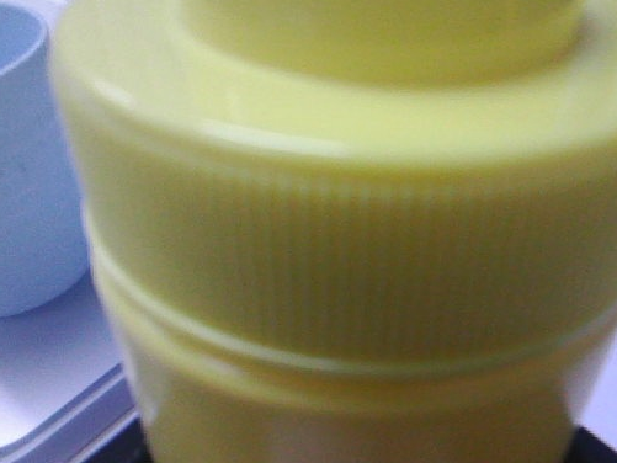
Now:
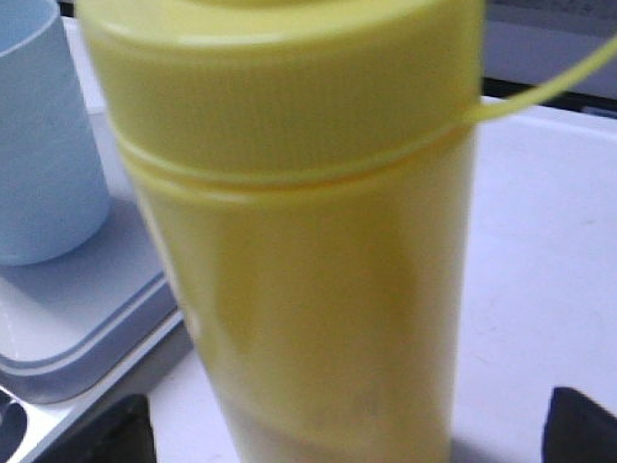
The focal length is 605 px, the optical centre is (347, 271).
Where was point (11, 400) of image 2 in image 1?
out of view
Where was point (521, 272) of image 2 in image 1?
hidden
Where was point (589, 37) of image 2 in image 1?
out of view
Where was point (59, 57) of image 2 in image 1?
[39, 94]
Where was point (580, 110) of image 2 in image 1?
out of view
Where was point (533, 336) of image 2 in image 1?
out of view
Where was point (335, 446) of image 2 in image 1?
out of view
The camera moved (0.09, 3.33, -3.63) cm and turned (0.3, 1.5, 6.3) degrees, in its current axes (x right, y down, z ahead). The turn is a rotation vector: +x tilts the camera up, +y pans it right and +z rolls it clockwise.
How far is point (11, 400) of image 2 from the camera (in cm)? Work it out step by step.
Match in image 1: out of view, so can't triangulate
Estimated depth: about 21.6 cm
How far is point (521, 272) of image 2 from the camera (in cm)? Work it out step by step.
Match in image 1: hidden, so can't triangulate
Estimated depth: about 27.4 cm
